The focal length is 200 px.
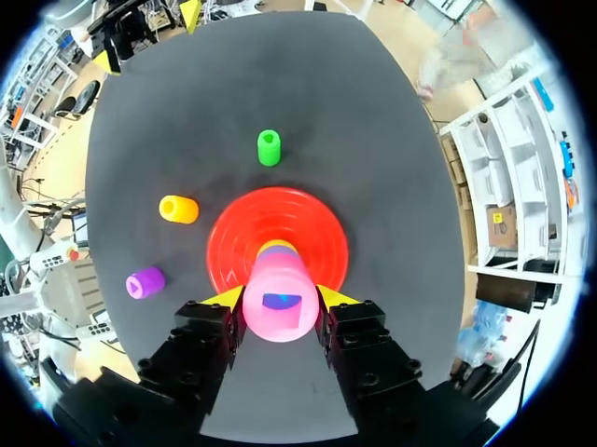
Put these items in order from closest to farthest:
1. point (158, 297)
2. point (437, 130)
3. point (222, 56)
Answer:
point (158, 297) → point (222, 56) → point (437, 130)

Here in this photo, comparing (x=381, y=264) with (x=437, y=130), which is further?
(x=437, y=130)

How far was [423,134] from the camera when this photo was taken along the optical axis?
265 mm

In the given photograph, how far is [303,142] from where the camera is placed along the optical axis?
0.25 m

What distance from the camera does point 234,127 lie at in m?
0.25

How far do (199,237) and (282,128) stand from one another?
0.603ft

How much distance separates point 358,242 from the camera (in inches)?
9.72

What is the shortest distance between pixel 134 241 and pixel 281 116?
0.28 m

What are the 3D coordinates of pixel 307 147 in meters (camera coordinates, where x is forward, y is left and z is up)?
(0.252, -0.027, 0.094)

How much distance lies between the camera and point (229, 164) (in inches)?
9.65

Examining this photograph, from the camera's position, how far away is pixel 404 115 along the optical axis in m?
0.27

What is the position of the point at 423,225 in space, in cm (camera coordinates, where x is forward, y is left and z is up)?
(25.4, -21.3, -1.3)

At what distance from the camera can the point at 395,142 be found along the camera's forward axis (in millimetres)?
260

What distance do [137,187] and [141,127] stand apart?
11.1 cm

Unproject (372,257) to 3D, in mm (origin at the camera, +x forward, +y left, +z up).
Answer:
(247, -116, -55)

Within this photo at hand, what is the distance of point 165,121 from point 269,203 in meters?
0.22

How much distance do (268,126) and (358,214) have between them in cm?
17.2

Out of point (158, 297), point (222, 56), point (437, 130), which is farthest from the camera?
point (437, 130)

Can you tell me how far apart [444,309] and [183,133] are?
534mm

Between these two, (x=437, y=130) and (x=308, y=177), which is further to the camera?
(x=437, y=130)

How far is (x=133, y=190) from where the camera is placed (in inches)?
9.26

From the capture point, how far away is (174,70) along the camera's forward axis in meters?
0.25
